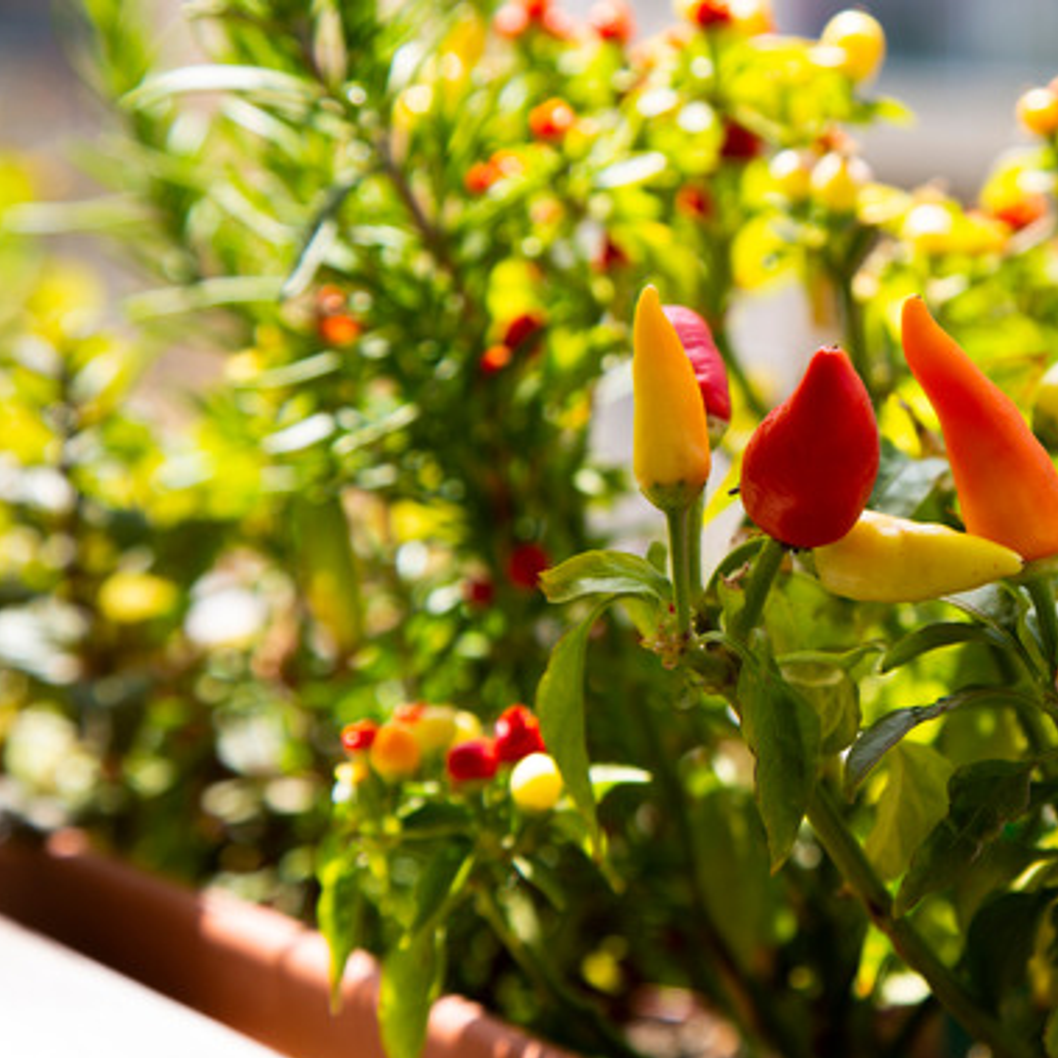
camera-to-red chili pepper at x=989, y=448 distance - 0.441 metres.
point x=760, y=87 z distance from camera - 0.582 metres.
camera depth of point x=587, y=62 - 0.607 metres.
depth reading for point x=445, y=425 - 0.557 metres.
point x=358, y=816 observed depth - 0.514 metres.
